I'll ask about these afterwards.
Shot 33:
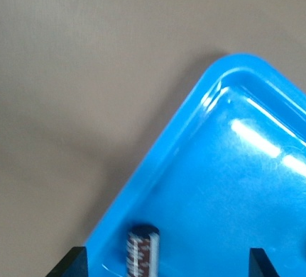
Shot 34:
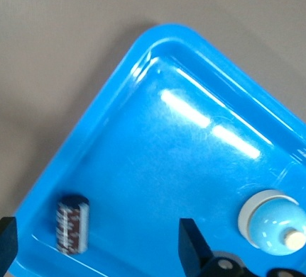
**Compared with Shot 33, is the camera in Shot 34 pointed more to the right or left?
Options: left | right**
right

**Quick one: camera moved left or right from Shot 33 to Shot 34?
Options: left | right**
right

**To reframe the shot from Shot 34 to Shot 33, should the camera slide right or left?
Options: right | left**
left

